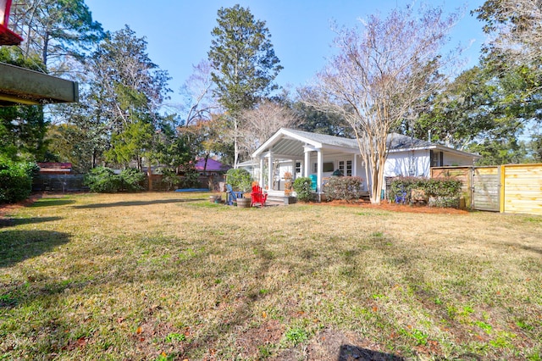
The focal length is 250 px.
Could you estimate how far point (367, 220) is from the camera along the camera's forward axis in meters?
7.60

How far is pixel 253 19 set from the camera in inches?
1088

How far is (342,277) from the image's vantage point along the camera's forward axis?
3.34m

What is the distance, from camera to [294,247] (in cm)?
473

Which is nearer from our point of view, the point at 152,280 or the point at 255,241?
the point at 152,280

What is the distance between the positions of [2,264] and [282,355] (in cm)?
441

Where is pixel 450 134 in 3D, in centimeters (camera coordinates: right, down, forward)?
(1315, -337, 1814)

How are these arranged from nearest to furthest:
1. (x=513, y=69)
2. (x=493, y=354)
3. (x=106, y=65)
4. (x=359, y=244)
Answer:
1. (x=493, y=354)
2. (x=359, y=244)
3. (x=513, y=69)
4. (x=106, y=65)

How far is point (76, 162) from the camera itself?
28.5 metres

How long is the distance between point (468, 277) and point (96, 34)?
1250 inches

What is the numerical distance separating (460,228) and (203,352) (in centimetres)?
718

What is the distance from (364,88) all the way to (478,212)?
689 cm

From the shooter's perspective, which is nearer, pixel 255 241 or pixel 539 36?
pixel 255 241

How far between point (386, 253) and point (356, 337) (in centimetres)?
254

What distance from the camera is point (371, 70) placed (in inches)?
442

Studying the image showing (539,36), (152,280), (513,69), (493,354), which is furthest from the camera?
(513,69)

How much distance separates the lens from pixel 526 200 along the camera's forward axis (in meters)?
8.88

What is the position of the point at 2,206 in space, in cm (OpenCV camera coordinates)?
(-1048, 101, 967)

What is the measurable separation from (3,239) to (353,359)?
6821mm

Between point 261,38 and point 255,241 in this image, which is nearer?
point 255,241

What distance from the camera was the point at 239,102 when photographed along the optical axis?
26359mm

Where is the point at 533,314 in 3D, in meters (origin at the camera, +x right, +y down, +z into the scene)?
(2.63, 1.34, 2.48)

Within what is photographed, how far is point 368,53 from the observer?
36.2 ft
